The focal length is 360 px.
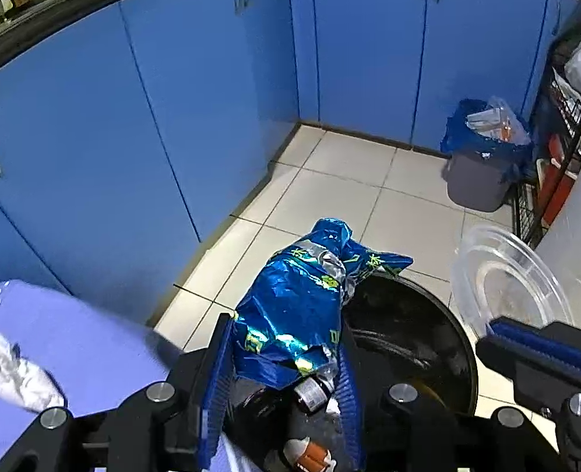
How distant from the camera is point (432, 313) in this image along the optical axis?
306 mm

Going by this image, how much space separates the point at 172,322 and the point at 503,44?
4.080 feet

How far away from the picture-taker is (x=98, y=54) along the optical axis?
0.495 metres

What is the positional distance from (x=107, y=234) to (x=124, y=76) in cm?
31.1

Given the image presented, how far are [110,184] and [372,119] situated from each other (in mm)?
969

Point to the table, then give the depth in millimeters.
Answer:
[61, 327], 236 millimeters

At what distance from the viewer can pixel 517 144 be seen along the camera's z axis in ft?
2.707

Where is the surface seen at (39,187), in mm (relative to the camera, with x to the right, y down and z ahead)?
(-402, -80, 472)

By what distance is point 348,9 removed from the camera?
974 millimetres

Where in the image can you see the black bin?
(422, 333)

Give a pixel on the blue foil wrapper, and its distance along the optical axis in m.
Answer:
(300, 310), 0.100 m

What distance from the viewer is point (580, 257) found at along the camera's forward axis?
511 mm

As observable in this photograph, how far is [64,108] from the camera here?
47.3 centimetres

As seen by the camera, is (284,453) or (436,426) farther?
(284,453)

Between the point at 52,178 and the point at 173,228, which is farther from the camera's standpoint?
the point at 173,228

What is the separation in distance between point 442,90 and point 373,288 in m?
0.976

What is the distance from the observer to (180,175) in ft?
2.685

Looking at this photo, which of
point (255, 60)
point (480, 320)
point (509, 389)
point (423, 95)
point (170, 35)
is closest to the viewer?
point (480, 320)

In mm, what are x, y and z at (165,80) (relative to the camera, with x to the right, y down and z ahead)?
(-258, -324, 666)

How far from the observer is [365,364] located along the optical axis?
8.8 centimetres
